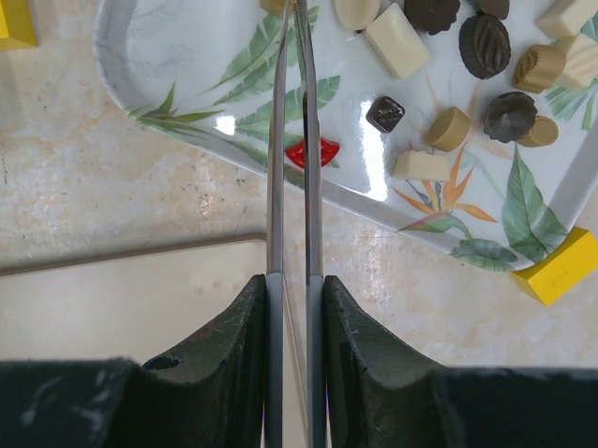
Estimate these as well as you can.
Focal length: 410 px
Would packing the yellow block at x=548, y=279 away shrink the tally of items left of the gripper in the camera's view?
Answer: no
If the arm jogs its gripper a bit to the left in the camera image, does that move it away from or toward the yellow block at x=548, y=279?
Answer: away from
